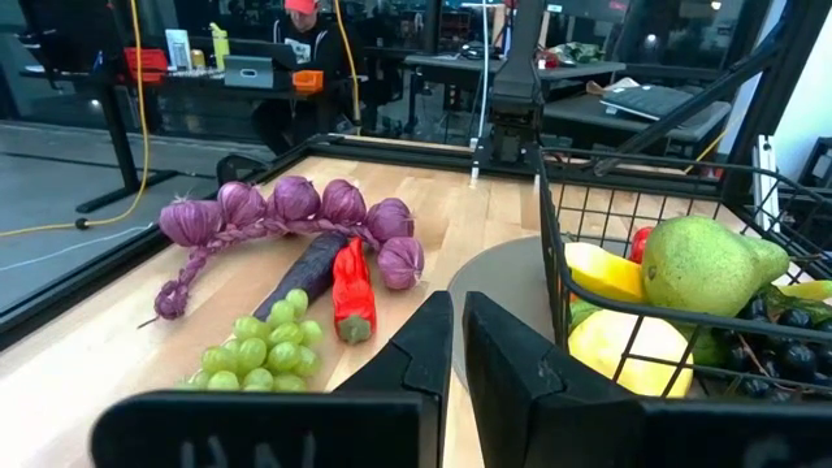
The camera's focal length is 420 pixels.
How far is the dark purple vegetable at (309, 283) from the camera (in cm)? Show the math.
Physical size ≈ 4.1 cm
Edge pixels: (290, 268), (322, 294)
Apparent size = sqrt((322 - 290)^2 + (294 - 268)^2) = 41 px
Depth = focal length * physical size / apparent size = 420 * 4.1 / 41 = 42.0 cm
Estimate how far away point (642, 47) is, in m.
2.724
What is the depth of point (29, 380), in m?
0.292
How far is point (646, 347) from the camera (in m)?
0.261
